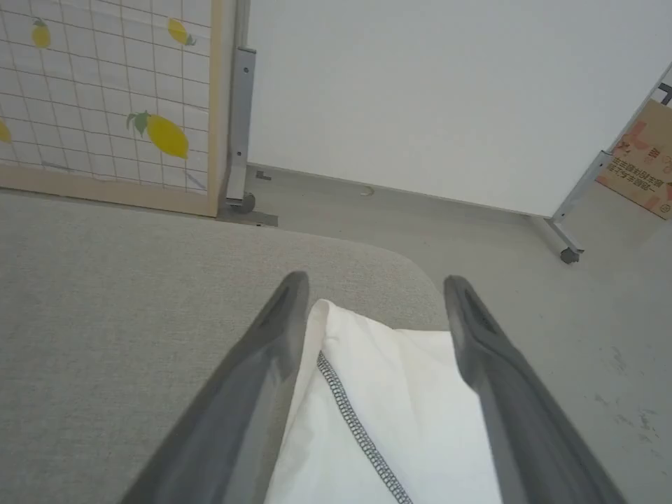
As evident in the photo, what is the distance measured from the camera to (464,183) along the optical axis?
1.09 meters

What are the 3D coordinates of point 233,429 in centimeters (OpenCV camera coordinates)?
(-1.9, 3.3, 6.6)

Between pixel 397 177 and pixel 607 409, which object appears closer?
pixel 607 409

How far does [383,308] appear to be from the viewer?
13.23 inches

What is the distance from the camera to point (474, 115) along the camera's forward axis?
0.94 m

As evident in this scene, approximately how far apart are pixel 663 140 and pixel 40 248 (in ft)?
7.50

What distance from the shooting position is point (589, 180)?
3.541 ft

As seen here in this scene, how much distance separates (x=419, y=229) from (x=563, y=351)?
0.53 m

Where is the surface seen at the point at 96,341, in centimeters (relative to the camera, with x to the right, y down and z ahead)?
(-15.4, 5.8, 23.3)

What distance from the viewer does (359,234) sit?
3.317ft

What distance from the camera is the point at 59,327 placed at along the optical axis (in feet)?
0.77

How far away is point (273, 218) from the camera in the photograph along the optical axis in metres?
0.96

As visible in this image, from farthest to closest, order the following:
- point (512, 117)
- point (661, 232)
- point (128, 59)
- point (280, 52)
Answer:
point (661, 232), point (512, 117), point (280, 52), point (128, 59)

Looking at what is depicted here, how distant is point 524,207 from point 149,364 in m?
1.25

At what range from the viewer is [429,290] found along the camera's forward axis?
39.3 centimetres

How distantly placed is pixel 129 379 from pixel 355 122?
858 millimetres

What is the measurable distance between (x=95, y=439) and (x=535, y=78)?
1.11 meters

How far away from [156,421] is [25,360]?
0.291 feet

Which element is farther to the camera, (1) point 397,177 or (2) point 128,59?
(1) point 397,177

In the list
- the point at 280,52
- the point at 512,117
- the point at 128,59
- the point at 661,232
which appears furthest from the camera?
the point at 661,232

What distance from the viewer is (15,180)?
0.80 m

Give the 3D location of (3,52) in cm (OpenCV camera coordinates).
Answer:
(-59.9, -35.9, 63.3)

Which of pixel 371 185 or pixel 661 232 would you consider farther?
pixel 661 232
